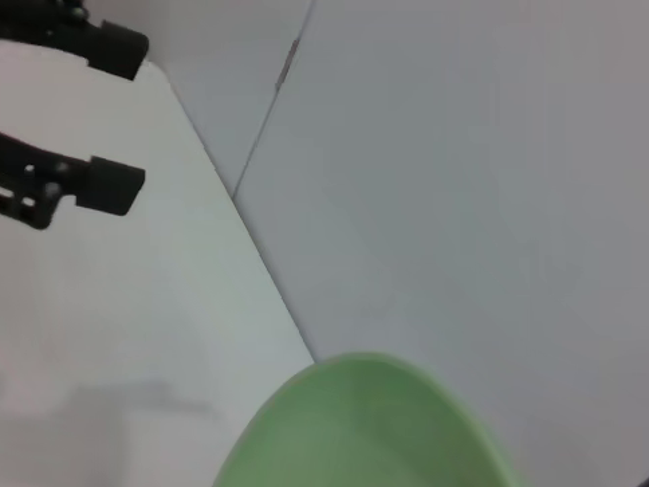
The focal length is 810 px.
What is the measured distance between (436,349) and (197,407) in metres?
0.165

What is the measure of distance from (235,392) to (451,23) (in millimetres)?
284

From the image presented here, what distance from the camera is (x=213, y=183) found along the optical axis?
28.39 inches

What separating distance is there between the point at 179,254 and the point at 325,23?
210mm

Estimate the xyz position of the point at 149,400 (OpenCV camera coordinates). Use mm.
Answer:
(-113, 102, 533)

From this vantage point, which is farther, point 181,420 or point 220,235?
point 220,235

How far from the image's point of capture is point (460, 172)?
476 millimetres

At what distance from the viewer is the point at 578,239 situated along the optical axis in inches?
16.07

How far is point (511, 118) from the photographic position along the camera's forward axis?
0.440m

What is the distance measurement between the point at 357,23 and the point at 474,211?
16.7cm

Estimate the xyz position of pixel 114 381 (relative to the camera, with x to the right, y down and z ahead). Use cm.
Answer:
(-13.5, 8.9, 53.2)

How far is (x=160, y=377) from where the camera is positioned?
0.549m

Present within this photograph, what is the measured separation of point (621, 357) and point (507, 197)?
0.106m

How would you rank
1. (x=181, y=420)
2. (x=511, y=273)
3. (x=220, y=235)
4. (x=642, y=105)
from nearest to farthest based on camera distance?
1. (x=642, y=105)
2. (x=511, y=273)
3. (x=181, y=420)
4. (x=220, y=235)

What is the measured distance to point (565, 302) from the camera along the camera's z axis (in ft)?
1.368

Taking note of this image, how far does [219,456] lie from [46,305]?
15.6 cm

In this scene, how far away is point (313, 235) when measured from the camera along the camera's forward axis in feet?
2.010

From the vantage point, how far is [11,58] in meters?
0.742

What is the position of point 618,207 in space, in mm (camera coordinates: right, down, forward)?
(141, -17, 387)

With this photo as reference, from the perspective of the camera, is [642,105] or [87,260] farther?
[87,260]

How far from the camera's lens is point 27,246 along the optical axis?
0.587 meters

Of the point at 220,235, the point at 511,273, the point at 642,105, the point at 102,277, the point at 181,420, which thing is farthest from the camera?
the point at 220,235

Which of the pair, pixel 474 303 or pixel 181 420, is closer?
pixel 474 303
